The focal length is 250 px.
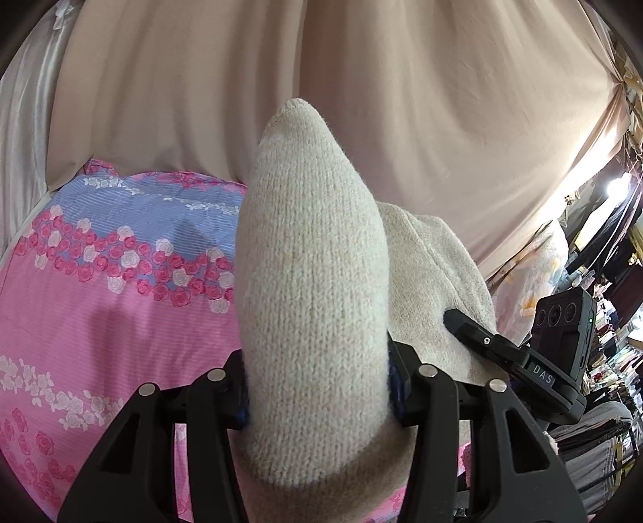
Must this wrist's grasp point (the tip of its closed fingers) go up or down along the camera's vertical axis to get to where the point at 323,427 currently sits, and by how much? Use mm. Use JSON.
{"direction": "down", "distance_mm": 20}

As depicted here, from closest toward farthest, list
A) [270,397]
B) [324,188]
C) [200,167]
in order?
[270,397]
[324,188]
[200,167]

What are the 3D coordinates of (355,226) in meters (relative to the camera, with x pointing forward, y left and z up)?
(0.103, -0.014, 0.015)

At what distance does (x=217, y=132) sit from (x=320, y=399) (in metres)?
0.560

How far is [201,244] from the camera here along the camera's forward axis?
1.459ft

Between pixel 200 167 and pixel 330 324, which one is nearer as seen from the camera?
pixel 330 324

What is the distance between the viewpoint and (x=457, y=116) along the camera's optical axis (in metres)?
0.394

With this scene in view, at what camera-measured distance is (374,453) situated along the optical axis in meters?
0.068

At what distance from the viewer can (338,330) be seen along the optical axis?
8.2 cm

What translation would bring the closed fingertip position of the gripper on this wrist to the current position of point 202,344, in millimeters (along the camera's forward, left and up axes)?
(207, 184, -91)

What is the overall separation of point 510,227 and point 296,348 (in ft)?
2.969

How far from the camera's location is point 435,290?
0.577 ft

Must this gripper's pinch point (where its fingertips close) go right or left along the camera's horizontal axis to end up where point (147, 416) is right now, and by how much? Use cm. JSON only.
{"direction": "left", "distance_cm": 5.6}

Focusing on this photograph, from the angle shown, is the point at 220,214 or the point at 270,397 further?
the point at 220,214

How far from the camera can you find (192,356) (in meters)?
0.316

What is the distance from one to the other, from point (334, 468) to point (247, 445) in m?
0.033

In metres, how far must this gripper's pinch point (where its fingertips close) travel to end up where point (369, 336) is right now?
0.049

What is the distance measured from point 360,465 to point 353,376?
0.035 meters

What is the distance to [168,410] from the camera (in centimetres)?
6.4

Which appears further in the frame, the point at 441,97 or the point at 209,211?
the point at 209,211

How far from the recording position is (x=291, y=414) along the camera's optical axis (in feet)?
0.233

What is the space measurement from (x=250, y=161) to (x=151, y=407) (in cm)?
57.9

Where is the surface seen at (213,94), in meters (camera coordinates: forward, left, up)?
(0.375, 0.214, 0.333)

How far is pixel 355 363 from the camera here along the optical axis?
79 millimetres

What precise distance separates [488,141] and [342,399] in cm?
62.3

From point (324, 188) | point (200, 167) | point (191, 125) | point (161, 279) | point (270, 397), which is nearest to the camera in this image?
point (270, 397)

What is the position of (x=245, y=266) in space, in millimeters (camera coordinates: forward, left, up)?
(96, 31, -1)
